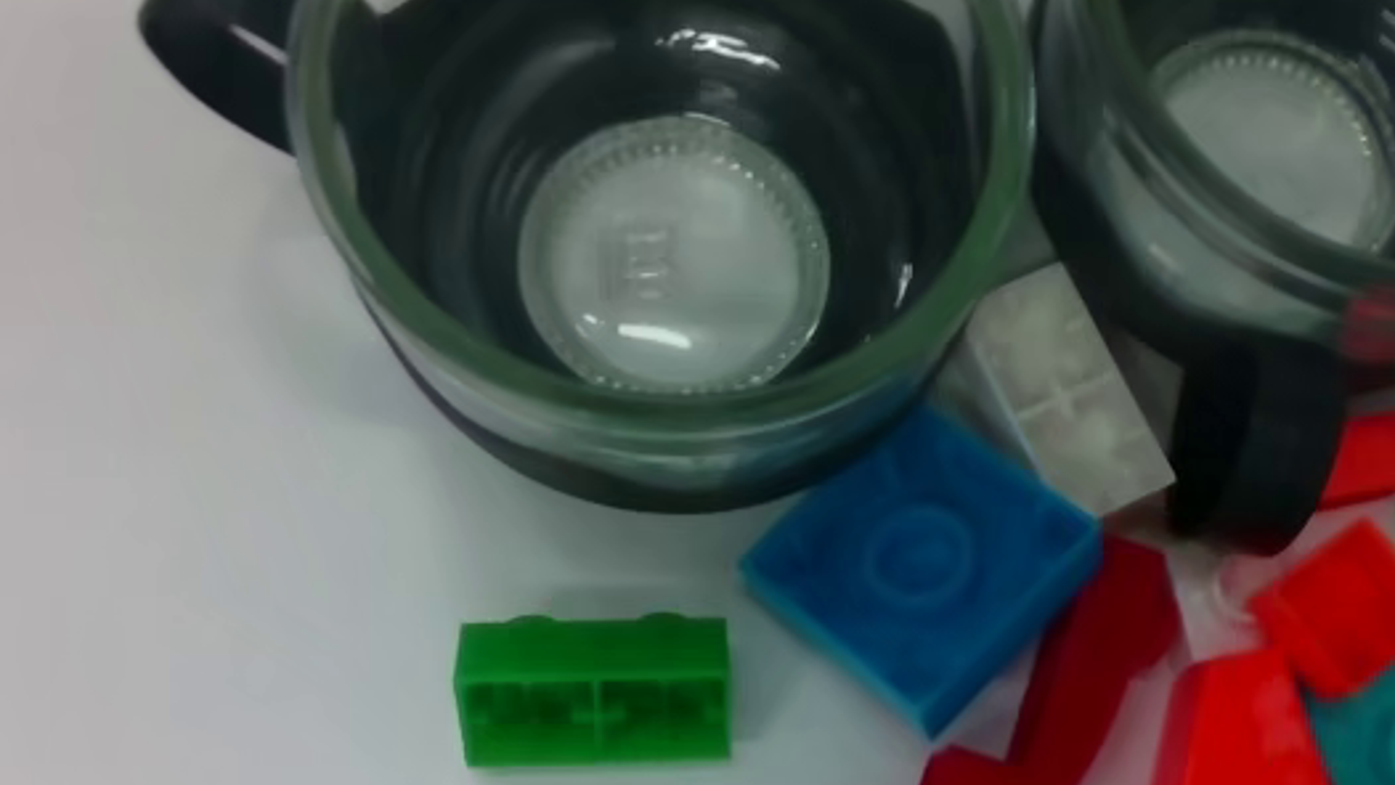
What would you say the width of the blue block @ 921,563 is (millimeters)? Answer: The breadth of the blue block @ 921,563 is about 32 mm.
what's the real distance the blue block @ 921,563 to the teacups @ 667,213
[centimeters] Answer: Straight-line distance, the blue block @ 921,563 to the teacups @ 667,213: 6.0 cm.
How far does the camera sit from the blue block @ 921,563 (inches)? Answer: The blue block @ 921,563 has a depth from the camera of 7.8 in.
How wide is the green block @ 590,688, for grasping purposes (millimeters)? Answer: The physical width of the green block @ 590,688 comes out to 17 mm.
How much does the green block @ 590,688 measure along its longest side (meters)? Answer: A ruler laid along the green block @ 590,688 would read about 0.031 m.
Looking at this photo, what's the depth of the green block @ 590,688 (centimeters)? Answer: The green block @ 590,688 is at a depth of 19.0 cm.
